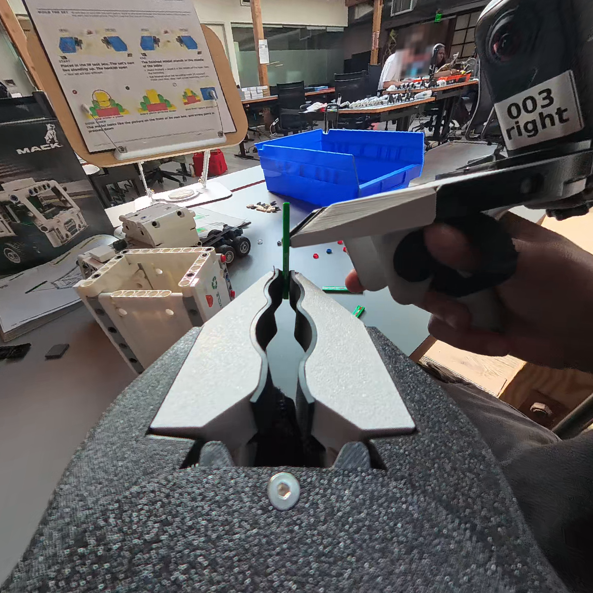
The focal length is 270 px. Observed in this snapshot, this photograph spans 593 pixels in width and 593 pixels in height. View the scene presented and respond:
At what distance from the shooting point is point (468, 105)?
14.325 feet

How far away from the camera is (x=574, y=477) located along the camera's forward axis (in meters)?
0.197

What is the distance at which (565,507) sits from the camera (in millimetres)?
183

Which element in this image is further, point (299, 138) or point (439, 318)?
point (299, 138)

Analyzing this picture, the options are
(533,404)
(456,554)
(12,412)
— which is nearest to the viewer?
(456,554)

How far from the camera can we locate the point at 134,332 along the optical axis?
0.177 meters

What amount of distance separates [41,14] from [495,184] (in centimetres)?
74.6

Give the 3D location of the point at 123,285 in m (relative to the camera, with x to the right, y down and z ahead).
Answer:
(-0.121, -0.008, 0.183)

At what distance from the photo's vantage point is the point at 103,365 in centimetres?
25.6

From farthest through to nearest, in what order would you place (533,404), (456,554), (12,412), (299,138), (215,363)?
1. (533,404)
2. (299,138)
3. (12,412)
4. (215,363)
5. (456,554)

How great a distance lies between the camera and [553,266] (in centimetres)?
14.1

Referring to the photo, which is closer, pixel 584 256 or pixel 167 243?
pixel 584 256

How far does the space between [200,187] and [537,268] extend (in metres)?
0.738

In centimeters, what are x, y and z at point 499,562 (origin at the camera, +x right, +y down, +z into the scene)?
(3.1, 4.1, 4.2)

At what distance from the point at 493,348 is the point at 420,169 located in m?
0.506

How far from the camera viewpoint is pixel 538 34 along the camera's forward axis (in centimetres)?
13.8

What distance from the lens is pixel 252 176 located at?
794 mm

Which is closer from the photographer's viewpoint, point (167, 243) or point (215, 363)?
point (215, 363)

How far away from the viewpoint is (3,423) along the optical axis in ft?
0.695

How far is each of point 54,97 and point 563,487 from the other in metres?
0.821

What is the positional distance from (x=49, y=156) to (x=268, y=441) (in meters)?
0.527

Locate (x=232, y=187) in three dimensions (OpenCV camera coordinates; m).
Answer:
(-0.174, -0.288, 0.716)

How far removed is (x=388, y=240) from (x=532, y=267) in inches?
3.06
